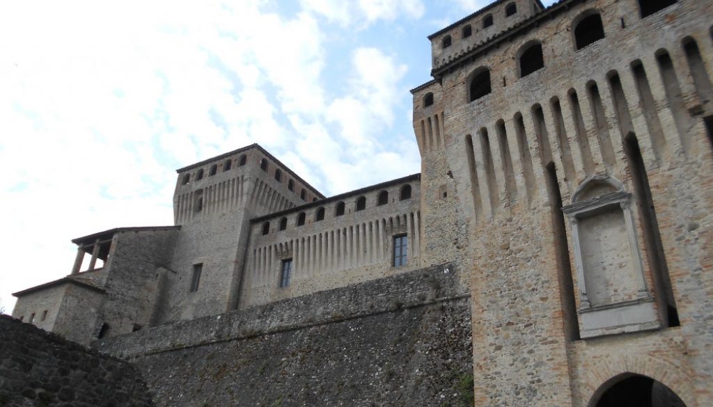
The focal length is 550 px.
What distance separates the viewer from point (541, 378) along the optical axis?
35.1ft

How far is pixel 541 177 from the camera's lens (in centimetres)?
1255

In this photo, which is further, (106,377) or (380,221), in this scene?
(380,221)

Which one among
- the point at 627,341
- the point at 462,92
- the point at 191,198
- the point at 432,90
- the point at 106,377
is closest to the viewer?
the point at 627,341

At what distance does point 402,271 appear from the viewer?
26.0 meters

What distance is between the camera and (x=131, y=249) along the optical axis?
105ft

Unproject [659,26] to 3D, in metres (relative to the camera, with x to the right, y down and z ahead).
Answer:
(6.44, -3.78, 11.68)

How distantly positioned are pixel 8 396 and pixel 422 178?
19117 mm

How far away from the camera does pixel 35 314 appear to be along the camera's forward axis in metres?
28.7

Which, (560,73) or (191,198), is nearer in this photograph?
(560,73)

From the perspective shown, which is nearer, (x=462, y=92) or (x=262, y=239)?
(x=462, y=92)

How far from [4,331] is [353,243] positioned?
62.4 feet

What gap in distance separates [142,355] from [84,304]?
8.74m

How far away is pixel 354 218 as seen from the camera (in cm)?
2905

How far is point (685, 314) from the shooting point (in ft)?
31.2

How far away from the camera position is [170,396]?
60.4 ft

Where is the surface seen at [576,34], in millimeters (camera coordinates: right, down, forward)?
(5745, -4410, 14305)

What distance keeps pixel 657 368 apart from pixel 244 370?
1225cm

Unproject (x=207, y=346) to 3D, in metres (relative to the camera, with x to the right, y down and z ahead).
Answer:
(-5.42, 5.23, 20.00)

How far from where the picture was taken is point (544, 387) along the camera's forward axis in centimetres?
1058

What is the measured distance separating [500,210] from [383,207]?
50.1 ft

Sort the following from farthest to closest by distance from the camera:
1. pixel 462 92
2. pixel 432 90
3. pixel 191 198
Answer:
pixel 191 198, pixel 432 90, pixel 462 92

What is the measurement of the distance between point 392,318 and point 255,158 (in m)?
21.3
